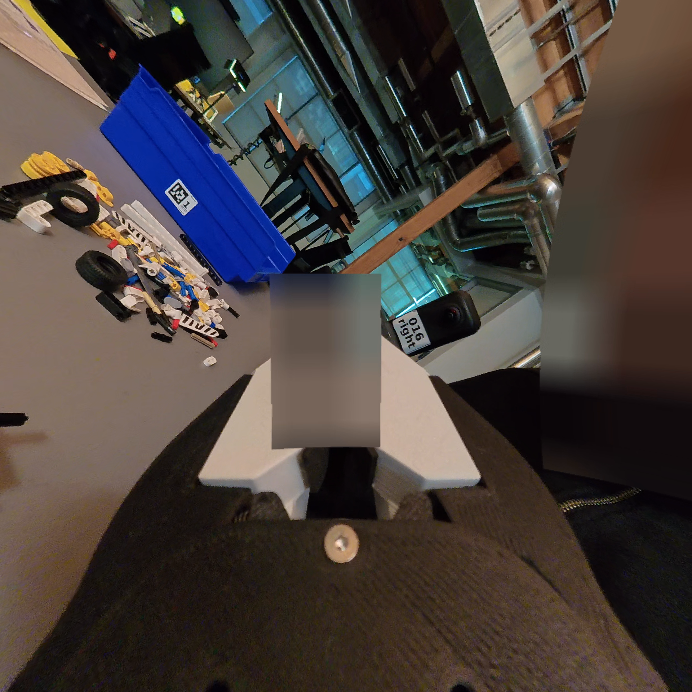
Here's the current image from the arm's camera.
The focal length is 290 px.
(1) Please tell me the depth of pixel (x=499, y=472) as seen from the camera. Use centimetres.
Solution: 6.6
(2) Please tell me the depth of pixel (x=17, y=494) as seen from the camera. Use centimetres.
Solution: 11.2
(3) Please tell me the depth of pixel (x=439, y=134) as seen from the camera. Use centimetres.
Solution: 382.6
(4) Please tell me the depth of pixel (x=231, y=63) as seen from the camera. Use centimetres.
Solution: 297.7
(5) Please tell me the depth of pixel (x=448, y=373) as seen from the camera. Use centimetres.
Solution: 325.6
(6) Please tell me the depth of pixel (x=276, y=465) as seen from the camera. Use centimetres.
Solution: 6.7
